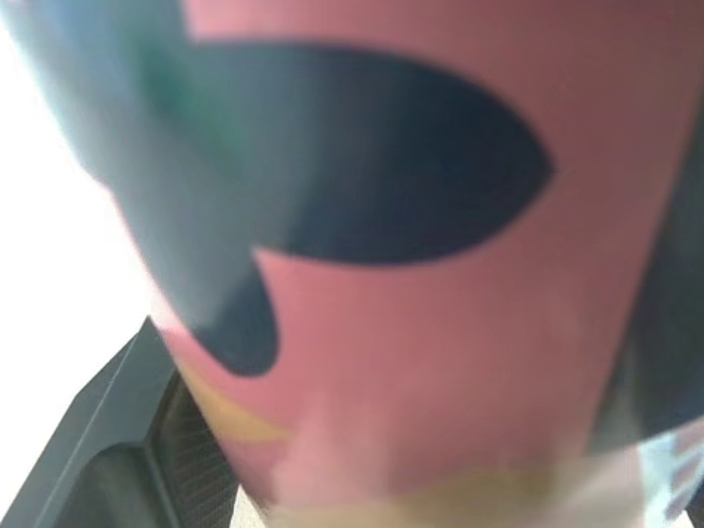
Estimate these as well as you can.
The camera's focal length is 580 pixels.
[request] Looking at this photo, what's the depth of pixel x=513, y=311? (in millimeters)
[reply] 45 millimeters.
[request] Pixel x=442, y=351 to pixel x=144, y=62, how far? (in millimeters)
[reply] 31 millimeters.
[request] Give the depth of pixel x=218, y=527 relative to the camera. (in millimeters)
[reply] 71 millimeters.
